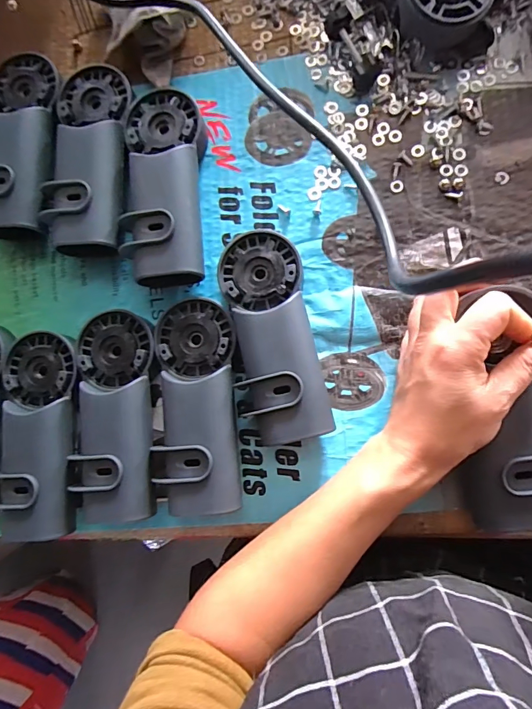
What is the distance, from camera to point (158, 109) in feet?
1.14

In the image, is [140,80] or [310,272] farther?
[140,80]

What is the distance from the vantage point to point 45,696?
2.805 ft

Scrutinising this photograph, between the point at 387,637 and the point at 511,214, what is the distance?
0.30m

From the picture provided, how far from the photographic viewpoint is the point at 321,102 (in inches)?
13.65

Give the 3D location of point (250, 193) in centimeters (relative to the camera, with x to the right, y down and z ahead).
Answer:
(-1.3, -13.5, 34.9)

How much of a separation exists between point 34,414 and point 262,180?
0.26 metres

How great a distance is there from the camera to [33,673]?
0.86 meters

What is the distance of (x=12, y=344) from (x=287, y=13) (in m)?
0.37

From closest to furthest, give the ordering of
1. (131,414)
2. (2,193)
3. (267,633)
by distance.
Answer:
(267,633)
(131,414)
(2,193)

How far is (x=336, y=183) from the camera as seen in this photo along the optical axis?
0.34 metres

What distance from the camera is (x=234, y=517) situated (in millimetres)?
322

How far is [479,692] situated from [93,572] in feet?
3.83

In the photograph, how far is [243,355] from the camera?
0.31m

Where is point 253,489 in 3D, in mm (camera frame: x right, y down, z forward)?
(-10, 106, 323)

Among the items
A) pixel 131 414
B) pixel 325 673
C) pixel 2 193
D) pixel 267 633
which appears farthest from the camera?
pixel 2 193

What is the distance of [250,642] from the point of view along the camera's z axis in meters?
0.24

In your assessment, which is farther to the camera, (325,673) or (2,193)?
(2,193)

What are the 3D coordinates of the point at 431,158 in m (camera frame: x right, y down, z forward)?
(0.132, -0.156, 0.332)

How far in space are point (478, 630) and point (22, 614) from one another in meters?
1.10

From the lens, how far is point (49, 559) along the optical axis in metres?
1.19

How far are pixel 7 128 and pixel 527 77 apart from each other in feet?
1.37

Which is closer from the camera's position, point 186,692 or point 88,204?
point 186,692
